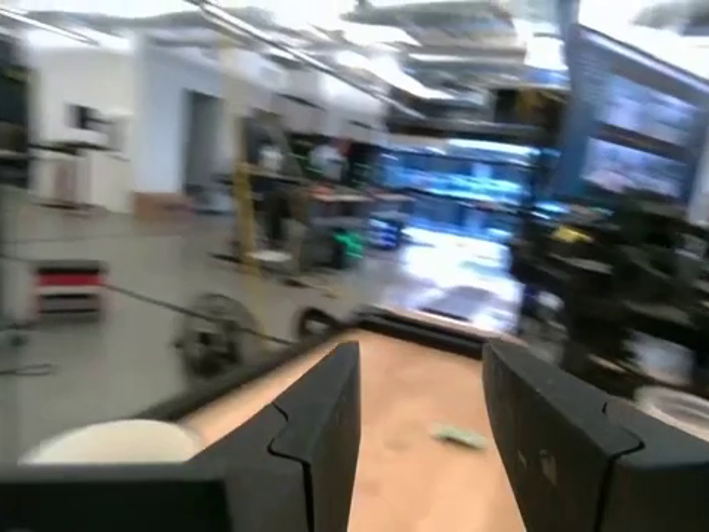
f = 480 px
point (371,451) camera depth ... 0.47 m
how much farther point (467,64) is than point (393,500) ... 4.43 m
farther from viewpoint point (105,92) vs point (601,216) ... Point (105,92)
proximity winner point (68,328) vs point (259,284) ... Point (68,328)
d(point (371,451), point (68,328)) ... 2.83 m
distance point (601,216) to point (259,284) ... 3.55 m
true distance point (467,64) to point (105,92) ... 3.76 m
